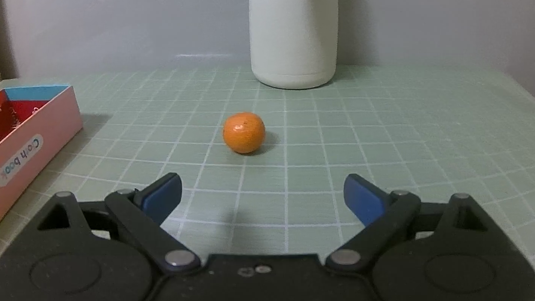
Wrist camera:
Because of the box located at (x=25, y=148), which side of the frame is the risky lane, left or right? Left.
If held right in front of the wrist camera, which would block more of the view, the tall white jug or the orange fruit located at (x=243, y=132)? The tall white jug.
